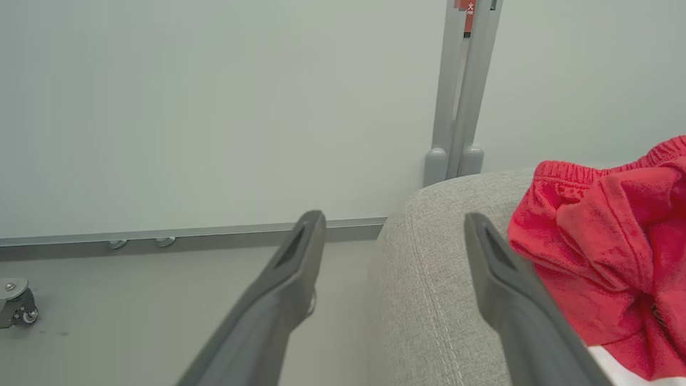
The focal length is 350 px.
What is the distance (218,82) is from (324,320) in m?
0.426

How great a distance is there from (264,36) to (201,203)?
333mm

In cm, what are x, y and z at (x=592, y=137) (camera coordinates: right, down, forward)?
(47.6, -10.6, 61.4)

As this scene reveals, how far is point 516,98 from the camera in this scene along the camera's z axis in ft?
1.871

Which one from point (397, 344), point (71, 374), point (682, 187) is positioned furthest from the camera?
point (71, 374)

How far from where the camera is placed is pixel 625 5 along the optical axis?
1.575 ft

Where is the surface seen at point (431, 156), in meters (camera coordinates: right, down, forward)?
(0.162, -0.065, 0.620)

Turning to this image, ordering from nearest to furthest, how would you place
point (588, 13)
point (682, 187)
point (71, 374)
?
point (682, 187) → point (588, 13) → point (71, 374)

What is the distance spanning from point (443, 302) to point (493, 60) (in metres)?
0.440

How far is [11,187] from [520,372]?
0.848 meters

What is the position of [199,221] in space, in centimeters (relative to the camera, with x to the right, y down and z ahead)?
(-27.5, 5.6, 70.8)

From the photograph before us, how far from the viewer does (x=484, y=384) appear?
19.8 cm

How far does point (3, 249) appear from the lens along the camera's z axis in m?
0.787

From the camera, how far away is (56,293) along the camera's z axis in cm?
70.3

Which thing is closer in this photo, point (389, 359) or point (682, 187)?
point (682, 187)

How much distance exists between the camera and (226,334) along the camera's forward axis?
7.3cm

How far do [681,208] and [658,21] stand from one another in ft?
1.772

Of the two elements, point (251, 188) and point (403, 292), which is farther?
point (251, 188)

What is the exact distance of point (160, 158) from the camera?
2.048 ft

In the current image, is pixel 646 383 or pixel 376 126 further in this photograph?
pixel 376 126

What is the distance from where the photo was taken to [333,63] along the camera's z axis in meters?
0.536

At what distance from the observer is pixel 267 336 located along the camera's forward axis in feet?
0.248

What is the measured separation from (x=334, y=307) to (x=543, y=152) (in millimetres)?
490
